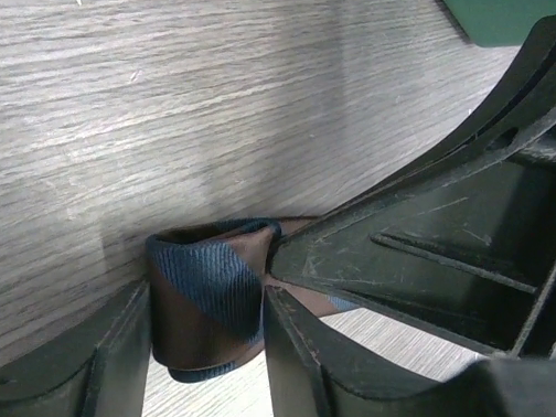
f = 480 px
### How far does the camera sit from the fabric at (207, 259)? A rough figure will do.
about 0.13m

